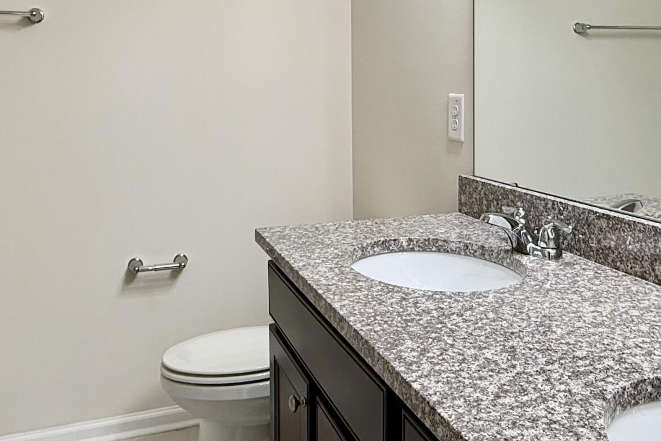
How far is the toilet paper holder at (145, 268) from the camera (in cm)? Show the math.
Edges: (125, 269), (187, 264)
Real span ≈ 21.5 cm
Apparent span = √((187 - 125)² + (269 - 264)²) = 62 px
Focal length ≈ 680 px
Distance = focal length · real span / apparent span = 680 · 21.5 / 62 = 235.8 cm
